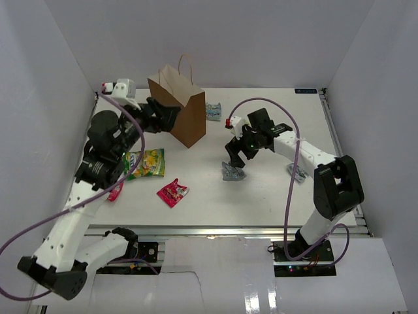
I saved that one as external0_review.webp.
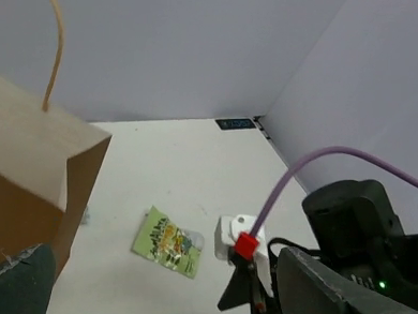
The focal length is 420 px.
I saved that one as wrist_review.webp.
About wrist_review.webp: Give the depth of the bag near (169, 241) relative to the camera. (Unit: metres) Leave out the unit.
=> 0.669
